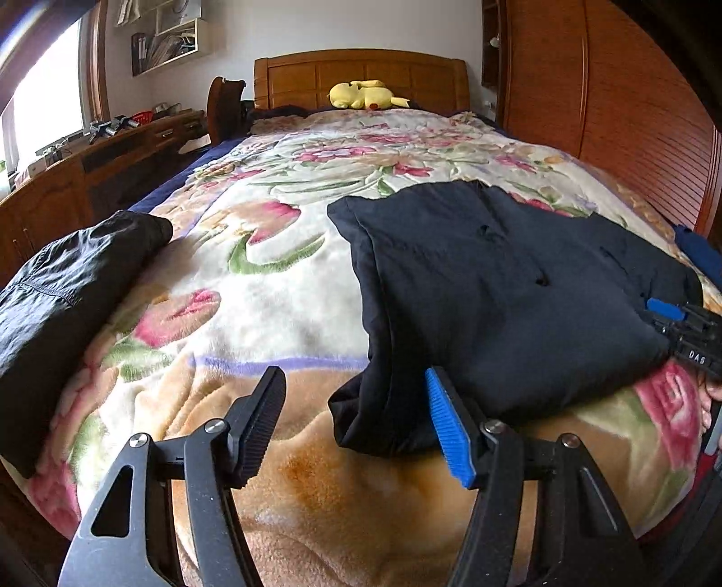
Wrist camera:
Along the viewing direction, how far away is the floral blanket near x=270, y=294? Around 8.5 inches.
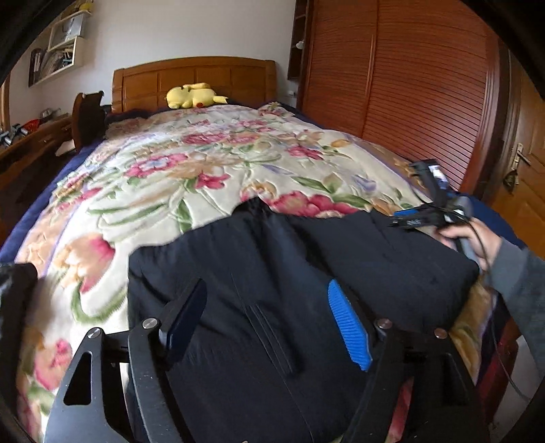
Along the viewing direction, how far away is pixel x=239, y=91? Around 56.5 inches.
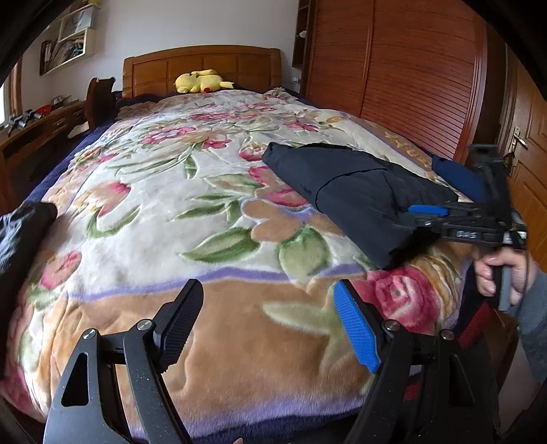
Along the viewing direction, how far away is the folded dark navy garment near x=356, y=195? Around 10.2 inches.
